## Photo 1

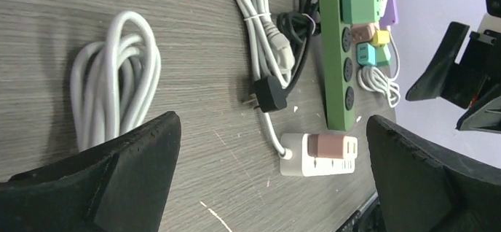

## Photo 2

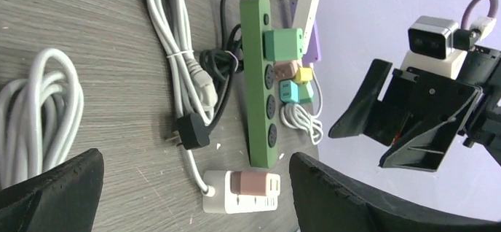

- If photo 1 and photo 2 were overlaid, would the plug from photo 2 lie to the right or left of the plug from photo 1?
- Left.
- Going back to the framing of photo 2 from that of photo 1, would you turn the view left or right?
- Right.
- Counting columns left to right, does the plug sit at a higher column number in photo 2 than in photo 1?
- No.
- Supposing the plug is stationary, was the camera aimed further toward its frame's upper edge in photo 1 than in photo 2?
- No.
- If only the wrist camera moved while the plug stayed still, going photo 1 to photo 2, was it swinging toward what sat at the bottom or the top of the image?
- The top.
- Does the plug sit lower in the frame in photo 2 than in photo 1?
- Yes.
